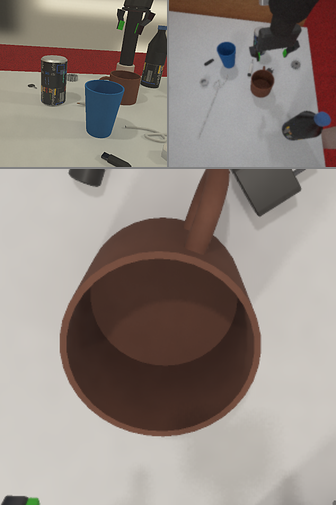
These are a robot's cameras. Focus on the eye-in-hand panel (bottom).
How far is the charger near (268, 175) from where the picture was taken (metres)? Roughly 0.261 metres.
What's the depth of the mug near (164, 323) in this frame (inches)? The camera is 12.2 inches from the mug near (164, 323).
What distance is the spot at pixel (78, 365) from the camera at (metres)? It's 0.255 metres away.
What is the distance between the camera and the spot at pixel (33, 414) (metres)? Somewhere near 0.340 metres.
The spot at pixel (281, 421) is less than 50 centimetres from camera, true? yes
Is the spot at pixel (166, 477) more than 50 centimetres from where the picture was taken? no
